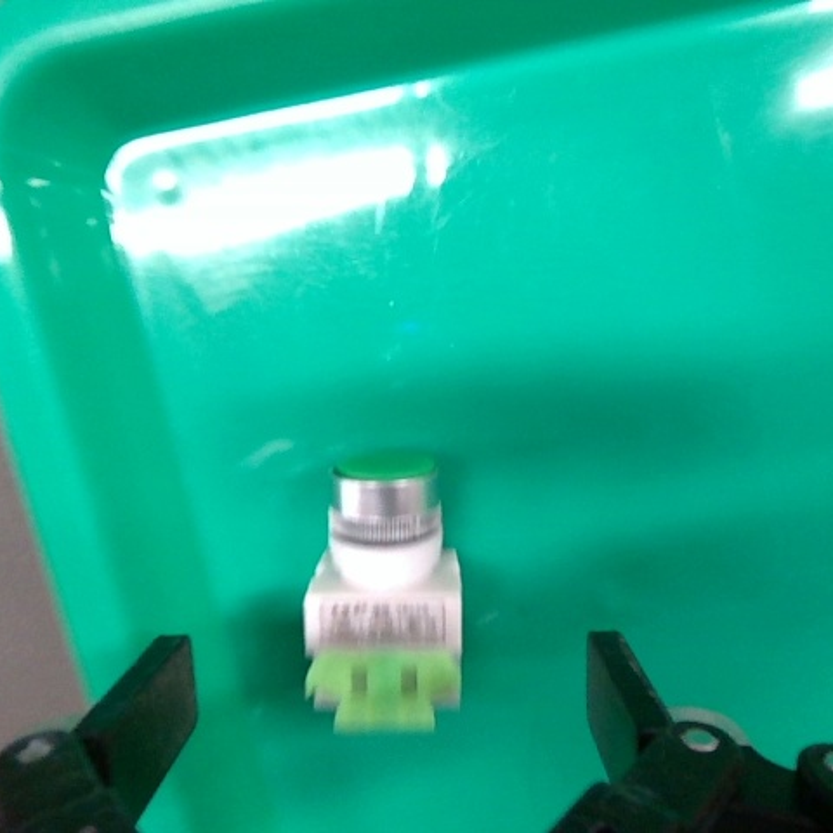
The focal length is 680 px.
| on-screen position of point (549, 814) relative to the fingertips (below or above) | Below |
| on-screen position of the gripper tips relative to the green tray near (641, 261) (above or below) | Below |
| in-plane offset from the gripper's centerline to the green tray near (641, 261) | Right 0.063m, up 0.103m |
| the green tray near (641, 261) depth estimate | 0.173m |
